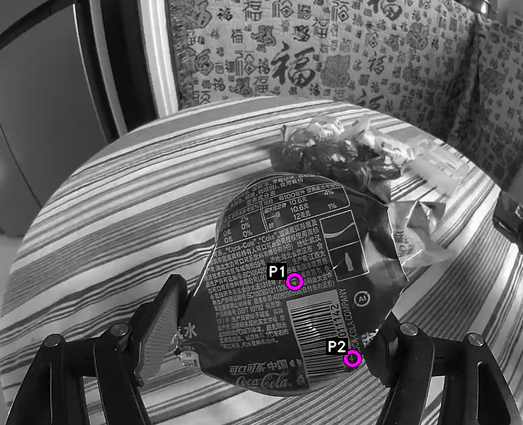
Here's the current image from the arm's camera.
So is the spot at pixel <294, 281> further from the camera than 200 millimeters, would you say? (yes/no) No
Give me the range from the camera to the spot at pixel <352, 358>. Around 73 millimeters
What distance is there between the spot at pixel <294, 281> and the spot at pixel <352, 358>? Around 36 millimeters
